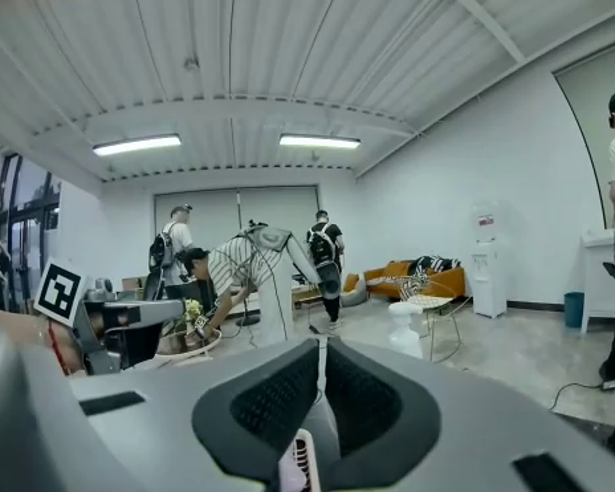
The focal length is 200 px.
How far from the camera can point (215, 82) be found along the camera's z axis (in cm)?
170.2

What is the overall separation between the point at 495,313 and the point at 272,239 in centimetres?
256.3

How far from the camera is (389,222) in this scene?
12.603 feet

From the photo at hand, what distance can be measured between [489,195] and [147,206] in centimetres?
567.6

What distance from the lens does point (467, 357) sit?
1.25m

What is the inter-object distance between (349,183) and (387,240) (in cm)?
162.6

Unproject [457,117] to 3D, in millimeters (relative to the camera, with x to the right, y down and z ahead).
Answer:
(2059, -1809, 2027)

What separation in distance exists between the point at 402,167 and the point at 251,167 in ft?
9.85

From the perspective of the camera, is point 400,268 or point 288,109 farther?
point 400,268

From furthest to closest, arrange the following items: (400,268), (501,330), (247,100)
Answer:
1. (400,268)
2. (247,100)
3. (501,330)

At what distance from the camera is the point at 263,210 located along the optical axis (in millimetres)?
4168

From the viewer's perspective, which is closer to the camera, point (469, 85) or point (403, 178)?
point (469, 85)

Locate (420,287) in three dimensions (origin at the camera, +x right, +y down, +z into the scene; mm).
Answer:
(1552, 577, 2462)

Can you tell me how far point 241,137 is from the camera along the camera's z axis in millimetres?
2824

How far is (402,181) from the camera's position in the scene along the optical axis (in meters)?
3.33

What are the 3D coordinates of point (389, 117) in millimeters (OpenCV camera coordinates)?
(1223, -1994, 2592)

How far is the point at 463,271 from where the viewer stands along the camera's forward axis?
7.841 ft

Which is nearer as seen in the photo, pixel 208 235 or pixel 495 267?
pixel 495 267

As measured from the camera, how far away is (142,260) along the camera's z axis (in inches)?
131.95

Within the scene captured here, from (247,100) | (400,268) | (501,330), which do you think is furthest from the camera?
(400,268)

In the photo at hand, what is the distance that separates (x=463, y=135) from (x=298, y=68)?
7.500ft

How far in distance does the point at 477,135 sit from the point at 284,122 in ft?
8.48

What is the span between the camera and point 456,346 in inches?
57.17
